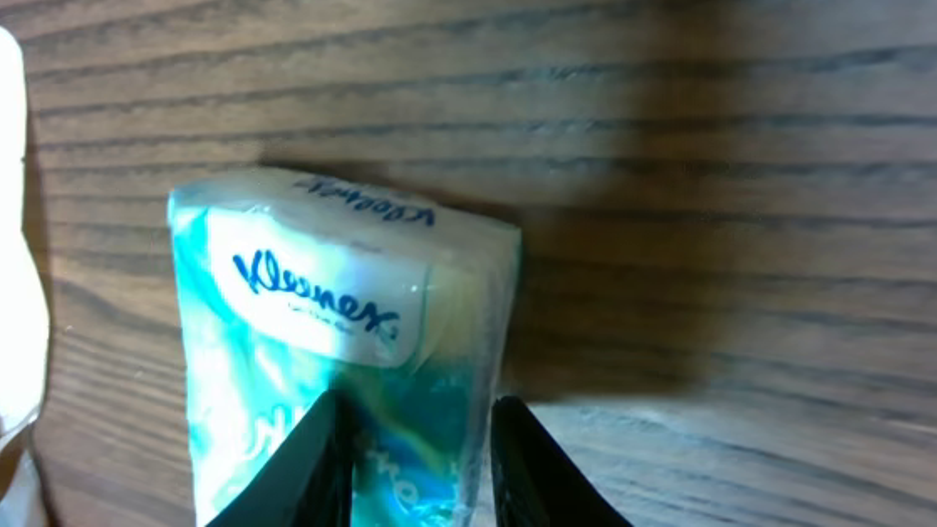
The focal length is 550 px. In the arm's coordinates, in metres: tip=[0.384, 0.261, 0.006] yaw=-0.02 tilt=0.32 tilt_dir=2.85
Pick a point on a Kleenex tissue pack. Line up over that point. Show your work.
Kleenex tissue pack: at (347, 277)
Where the gripper would land: (436, 422)
Gap right in the picture ≈ -0.011 m
Gap up in the picture ≈ 0.032 m
Picture right, in the arm's axes = (cos(yaw), sin(yaw)) = (cos(-0.02), sin(-0.02)) = (1.000, -0.020)
Picture up, in the arm's axes = (-sin(yaw), cos(yaw)) = (0.020, 1.000)
Move = gap right · picture right + gap up · picture up = -0.011 · (1.000, -0.020) + 0.032 · (0.020, 1.000) = (-0.010, 0.032) m
Target = tip + move = (0.384, 0.261) + (-0.010, 0.032) = (0.374, 0.293) m
Distance to move = √((-0.010)² + 0.032²) = 0.034 m
Lined up before the move (within 0.02 m)? 0.034 ≥ 0.02, so no
